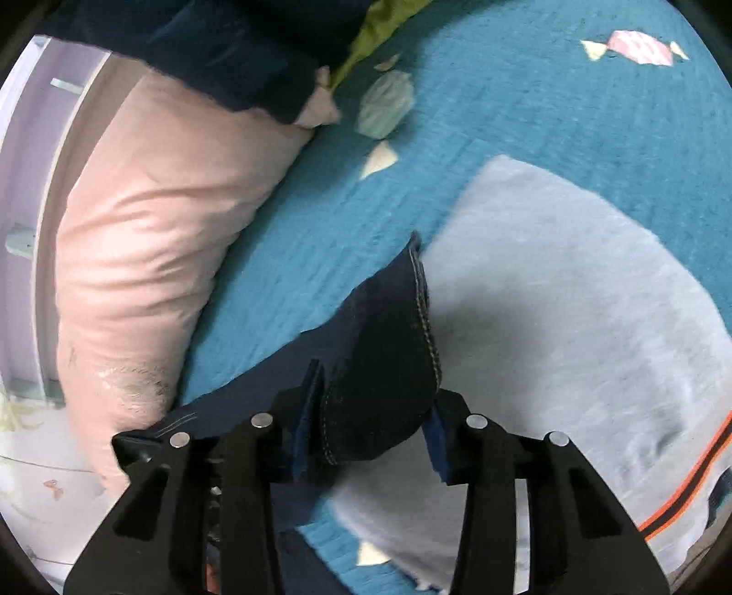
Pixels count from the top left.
sensor-to-surface at (x=533, y=157) distance:
15.0 cm
distance between the surface at (x=277, y=123) and the surface at (x=533, y=157):
22.3 cm
the surface at (x=277, y=123) range from camera:
22.3 cm
distance between the surface at (x=153, y=174) and the surface at (x=207, y=375):
25.8 cm
camera range to the surface at (x=207, y=375):
32.6 cm
